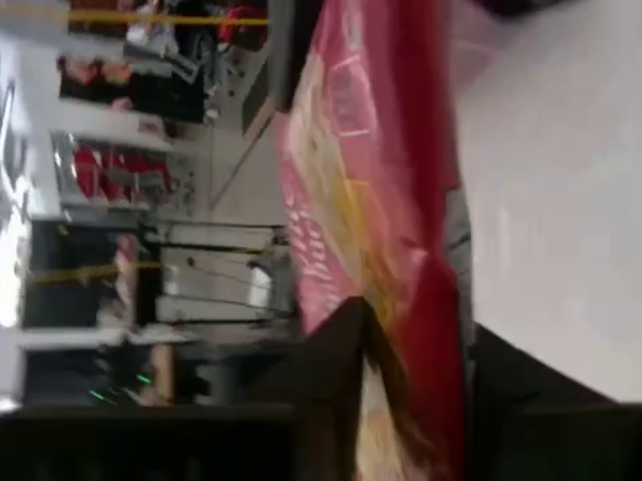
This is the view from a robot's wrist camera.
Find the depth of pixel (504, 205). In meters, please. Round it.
0.38 m
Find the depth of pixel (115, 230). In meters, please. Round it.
2.87 m
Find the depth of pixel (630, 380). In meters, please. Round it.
0.27 m
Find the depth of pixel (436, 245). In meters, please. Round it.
0.07 m
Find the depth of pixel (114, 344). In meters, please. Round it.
3.03 m
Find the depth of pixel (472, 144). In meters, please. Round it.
0.43 m
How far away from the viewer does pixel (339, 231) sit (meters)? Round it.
0.11 m
